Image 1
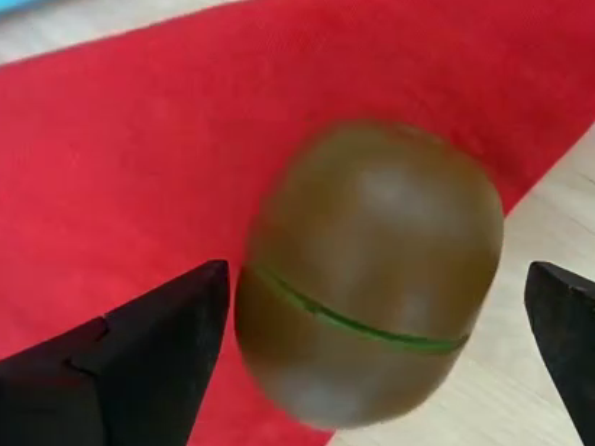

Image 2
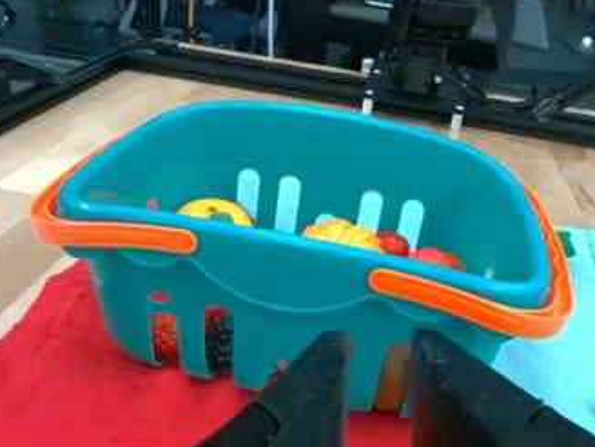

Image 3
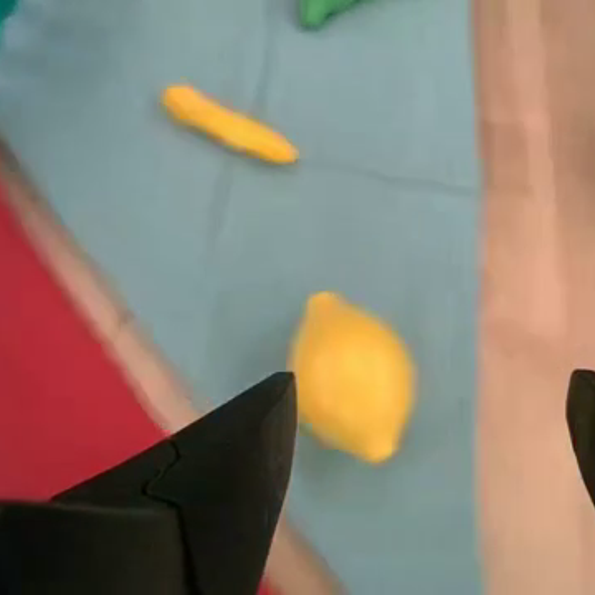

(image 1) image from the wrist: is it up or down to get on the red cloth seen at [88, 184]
Up
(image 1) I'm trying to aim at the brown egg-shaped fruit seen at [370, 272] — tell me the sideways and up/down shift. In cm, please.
Left: 0.5cm, up: 1.6cm
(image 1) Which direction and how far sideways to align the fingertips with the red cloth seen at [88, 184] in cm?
Left: 7.7cm
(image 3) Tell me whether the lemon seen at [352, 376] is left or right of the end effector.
Left
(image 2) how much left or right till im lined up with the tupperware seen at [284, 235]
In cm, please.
Left: 2.7cm
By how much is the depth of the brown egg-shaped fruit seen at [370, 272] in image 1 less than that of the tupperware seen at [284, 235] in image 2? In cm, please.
14.4cm
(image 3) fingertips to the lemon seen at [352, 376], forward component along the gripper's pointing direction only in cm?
5.9cm
